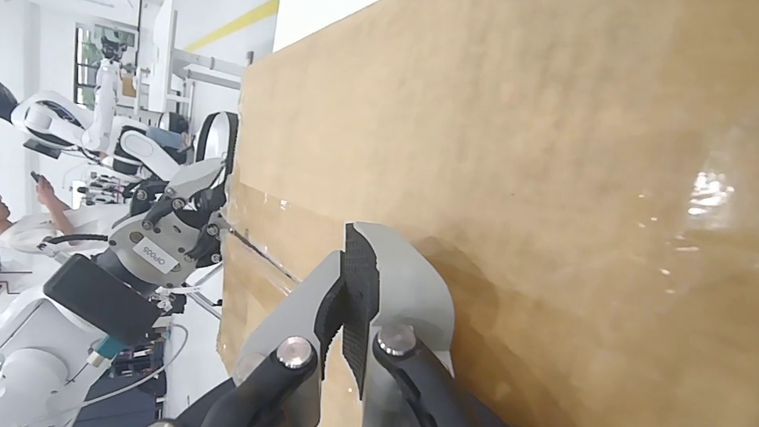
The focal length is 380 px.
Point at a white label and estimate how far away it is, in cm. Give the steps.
Location: (147, 249)
Endpoints: (138, 242), (173, 268)
Size in pixels = sqrt((173 - 138)^2 + (268 - 242)^2) = 44 px
Actual size ≈ 3.6 cm
Distance = focal length * actual size / size in pixels = 380 * 3.6 / 44 = 31.1 cm
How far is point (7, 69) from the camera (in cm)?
596.0
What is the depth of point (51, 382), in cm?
33.2
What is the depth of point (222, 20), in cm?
314.7
